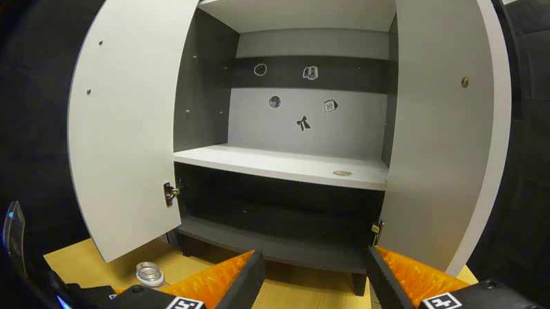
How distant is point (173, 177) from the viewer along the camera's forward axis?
0.514 m

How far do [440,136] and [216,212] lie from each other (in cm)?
64.5

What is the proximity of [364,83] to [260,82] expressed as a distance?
1.038 ft

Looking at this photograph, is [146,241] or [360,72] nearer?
[146,241]

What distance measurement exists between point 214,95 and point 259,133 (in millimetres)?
195

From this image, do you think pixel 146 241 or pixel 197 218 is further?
pixel 197 218

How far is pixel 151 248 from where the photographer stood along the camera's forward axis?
65.0cm

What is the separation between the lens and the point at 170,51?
418 millimetres

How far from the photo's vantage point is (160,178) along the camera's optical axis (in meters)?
0.470

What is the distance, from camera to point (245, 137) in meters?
0.712

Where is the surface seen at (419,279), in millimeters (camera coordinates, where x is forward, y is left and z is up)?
(79, -71, -75)

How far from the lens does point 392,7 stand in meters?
0.369

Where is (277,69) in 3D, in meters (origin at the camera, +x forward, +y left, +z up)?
(0.639, 0.000, 0.297)

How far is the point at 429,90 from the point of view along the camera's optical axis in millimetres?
177

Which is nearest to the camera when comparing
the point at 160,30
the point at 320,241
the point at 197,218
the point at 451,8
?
the point at 451,8

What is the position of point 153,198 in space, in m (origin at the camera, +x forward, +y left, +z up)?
(0.454, 0.285, -0.114)

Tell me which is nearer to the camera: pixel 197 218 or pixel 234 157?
pixel 234 157

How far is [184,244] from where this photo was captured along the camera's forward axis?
2.051 ft

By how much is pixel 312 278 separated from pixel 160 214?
437 millimetres

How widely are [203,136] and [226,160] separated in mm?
183

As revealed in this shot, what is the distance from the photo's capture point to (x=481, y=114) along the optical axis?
8.9cm

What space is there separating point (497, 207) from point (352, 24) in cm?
101.6

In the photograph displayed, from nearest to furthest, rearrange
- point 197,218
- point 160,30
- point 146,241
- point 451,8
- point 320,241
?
point 451,8 < point 160,30 < point 146,241 < point 320,241 < point 197,218
